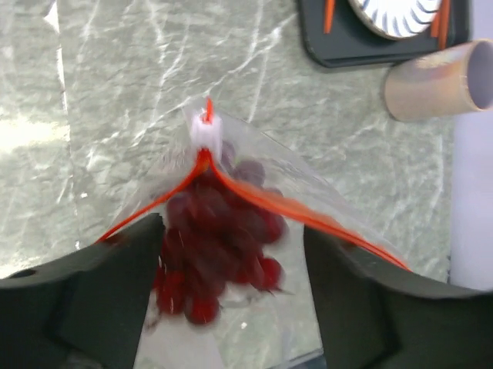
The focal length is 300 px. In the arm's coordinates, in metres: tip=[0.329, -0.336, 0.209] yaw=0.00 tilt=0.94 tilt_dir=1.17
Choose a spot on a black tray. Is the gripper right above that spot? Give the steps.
Black tray: pixel (351, 45)
Where the gripper would land: (155, 195)
Offset right in the image ≈ 0.257 m
Offset up in the image ≈ 0.201 m
Image right, in the arm's axes = (cos(yaw), sin(yaw)) = (cos(0.00), sin(0.00)) = (1.000, 0.000)
Image up, in the arm's axes = (-sin(yaw), cos(yaw)) = (0.000, 1.000)
Move = offset right × image right + offset up × image up = 0.257 × (1.000, 0.000) + 0.201 × (0.000, 1.000) = (0.257, 0.201) m
Goal = tip + move = (0.329, -0.336) + (0.257, 0.201) = (0.586, -0.135) m
Length of the move = √(0.257² + 0.201²) = 0.326 m
Lined up (within 0.02 m)? 0.326 ≥ 0.02, so no
